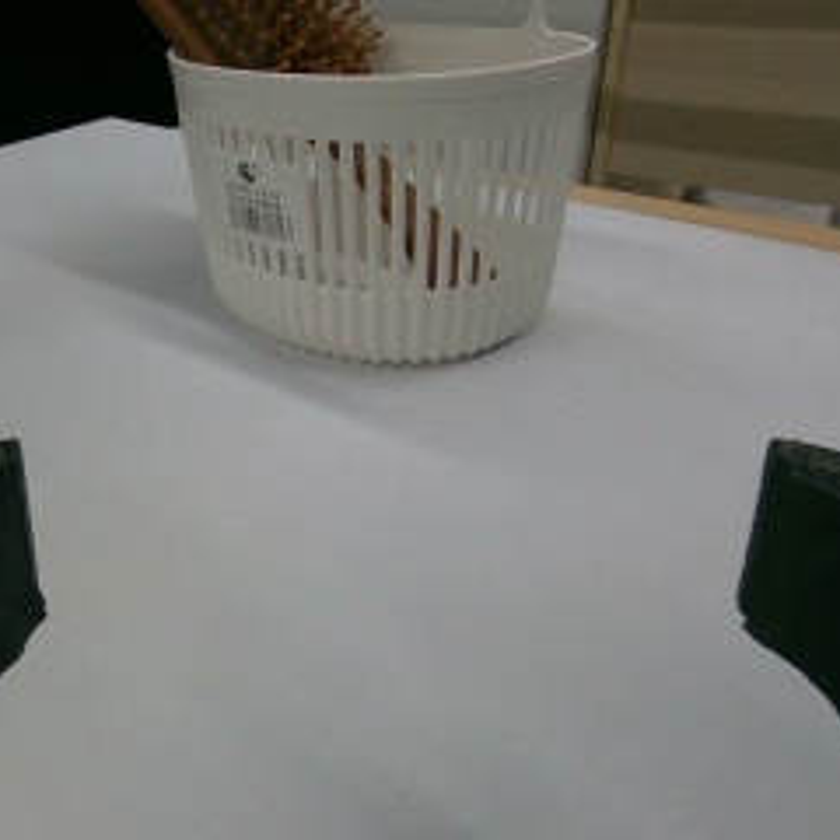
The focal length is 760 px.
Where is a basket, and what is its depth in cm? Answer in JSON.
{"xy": [383, 180], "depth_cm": 24.2}
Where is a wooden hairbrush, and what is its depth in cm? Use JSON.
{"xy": [278, 36], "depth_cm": 29.4}
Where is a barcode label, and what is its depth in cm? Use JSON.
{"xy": [260, 187], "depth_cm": 25.8}
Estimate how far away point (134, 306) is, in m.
0.34
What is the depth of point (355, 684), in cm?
16.8
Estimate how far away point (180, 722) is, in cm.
16.2
